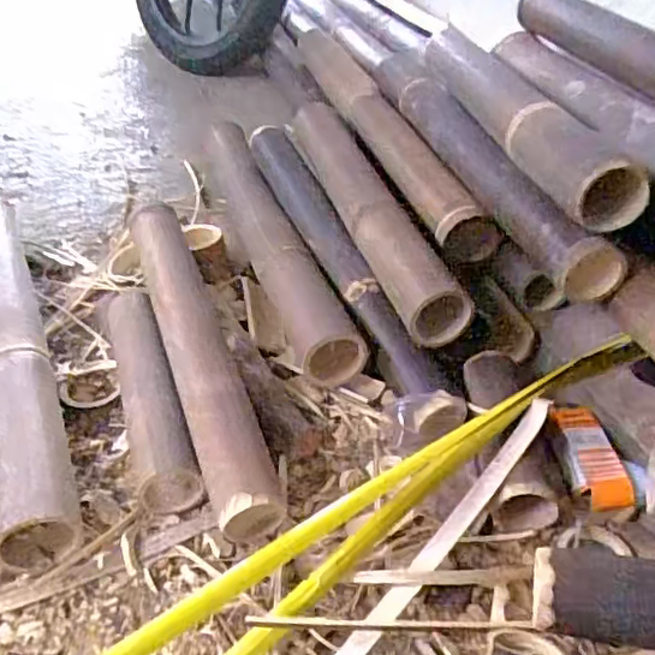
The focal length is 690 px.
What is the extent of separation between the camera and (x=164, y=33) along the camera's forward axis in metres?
1.538

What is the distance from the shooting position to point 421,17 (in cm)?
150.0

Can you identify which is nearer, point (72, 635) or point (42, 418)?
point (72, 635)

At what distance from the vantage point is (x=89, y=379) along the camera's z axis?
0.819 meters

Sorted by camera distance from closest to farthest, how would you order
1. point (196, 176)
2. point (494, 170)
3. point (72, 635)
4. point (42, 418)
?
point (72, 635) < point (42, 418) < point (494, 170) < point (196, 176)

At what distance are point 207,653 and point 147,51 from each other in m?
1.445

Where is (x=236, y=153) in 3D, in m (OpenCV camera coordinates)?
(-0.145, -0.276, 1.093)

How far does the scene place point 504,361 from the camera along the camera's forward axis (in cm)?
77.2

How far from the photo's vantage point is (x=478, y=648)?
546mm

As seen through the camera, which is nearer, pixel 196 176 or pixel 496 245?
pixel 496 245

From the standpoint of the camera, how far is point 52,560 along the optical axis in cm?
62.1

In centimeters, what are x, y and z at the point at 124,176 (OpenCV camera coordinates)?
(-35.8, -26.6, 120.6)

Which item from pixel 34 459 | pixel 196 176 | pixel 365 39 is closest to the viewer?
pixel 34 459

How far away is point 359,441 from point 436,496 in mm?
117

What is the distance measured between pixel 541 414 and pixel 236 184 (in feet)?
2.036

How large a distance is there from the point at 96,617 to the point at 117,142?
95.6 cm

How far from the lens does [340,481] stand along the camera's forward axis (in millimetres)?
695

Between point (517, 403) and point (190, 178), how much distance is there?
0.738 meters

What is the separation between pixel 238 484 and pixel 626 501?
14.13 inches

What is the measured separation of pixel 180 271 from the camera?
2.693 feet

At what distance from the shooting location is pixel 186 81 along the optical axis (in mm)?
1456

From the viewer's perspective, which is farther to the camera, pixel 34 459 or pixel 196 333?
pixel 196 333

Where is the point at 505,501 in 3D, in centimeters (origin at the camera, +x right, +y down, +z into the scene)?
(15.8, 15.5, 61.1)
